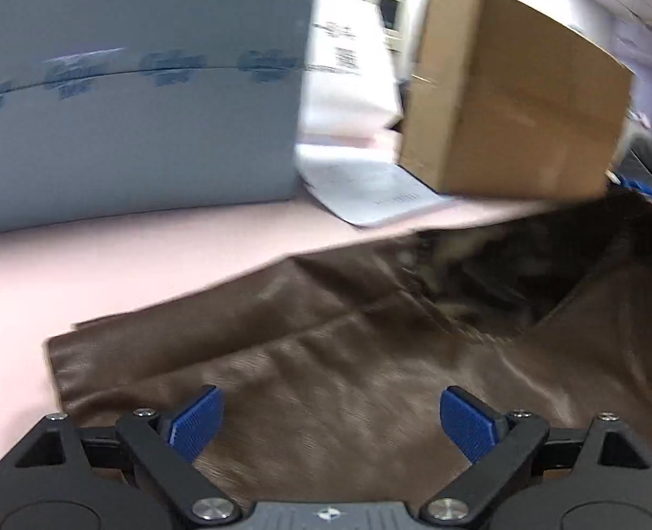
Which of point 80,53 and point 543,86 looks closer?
point 80,53

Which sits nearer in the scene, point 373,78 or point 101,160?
point 101,160

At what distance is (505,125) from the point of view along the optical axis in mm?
458

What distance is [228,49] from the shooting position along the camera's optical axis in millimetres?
304

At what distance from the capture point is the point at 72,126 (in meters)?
0.285

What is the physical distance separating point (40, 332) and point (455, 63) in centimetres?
53.0

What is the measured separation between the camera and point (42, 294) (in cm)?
26.2

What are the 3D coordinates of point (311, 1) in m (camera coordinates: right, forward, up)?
(-0.013, 0.302, 0.236)

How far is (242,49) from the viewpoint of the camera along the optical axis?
30.7cm

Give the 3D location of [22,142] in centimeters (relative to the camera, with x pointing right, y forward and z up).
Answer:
(-27.0, 27.0, 11.6)

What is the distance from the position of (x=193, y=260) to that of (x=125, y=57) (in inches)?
7.45

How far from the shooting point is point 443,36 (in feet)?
1.531

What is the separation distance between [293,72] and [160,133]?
5.14 inches

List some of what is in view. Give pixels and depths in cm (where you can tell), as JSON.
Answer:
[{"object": "grey-blue box", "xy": [104, 87], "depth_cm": 28.0}, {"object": "pink table", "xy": [61, 280], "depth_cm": 27.9}, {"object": "dark brown leather garment", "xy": [383, 354]}, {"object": "cardboard box", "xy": [511, 97], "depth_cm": 43.8}]

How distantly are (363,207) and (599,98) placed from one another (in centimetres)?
43.5

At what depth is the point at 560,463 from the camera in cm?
7.9

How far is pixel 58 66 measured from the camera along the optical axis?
0.252 metres

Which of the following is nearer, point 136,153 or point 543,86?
point 136,153
